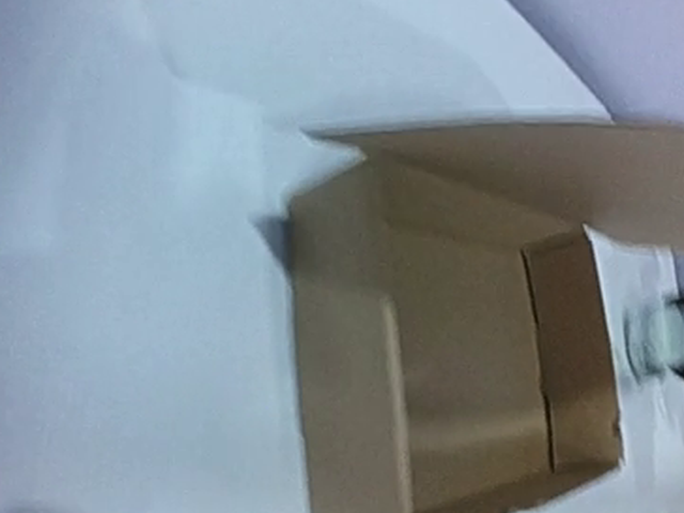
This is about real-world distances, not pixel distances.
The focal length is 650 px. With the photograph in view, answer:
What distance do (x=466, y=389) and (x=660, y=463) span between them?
0.410 metres

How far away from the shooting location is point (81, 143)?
26.9 cm

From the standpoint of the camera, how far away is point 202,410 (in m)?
0.282

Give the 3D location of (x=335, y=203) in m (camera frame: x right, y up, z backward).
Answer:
(-0.003, 0.026, -0.323)

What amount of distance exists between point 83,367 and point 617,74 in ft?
2.558

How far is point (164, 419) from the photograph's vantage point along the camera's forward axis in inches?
10.51

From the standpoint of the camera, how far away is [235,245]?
12.57 inches

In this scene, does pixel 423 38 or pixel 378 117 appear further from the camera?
pixel 423 38

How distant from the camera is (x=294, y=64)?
383mm

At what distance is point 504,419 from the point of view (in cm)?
44.7

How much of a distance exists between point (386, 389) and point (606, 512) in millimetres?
391

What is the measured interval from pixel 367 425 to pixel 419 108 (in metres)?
0.267

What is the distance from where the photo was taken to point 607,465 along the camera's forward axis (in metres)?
0.455

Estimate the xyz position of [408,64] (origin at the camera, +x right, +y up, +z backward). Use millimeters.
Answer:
(51, 146, -477)

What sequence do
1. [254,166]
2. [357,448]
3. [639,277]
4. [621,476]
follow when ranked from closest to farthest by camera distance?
[357,448]
[254,166]
[621,476]
[639,277]

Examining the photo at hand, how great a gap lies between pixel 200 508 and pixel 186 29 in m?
0.243

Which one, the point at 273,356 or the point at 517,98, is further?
the point at 517,98

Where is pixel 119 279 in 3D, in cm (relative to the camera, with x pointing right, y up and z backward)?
(-9.6, -1.0, -26.8)

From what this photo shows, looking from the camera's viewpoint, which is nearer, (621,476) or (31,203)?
(31,203)

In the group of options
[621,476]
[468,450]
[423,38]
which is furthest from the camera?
[621,476]

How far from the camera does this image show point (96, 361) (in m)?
0.251

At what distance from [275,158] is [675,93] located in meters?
0.707

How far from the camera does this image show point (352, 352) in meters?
0.302
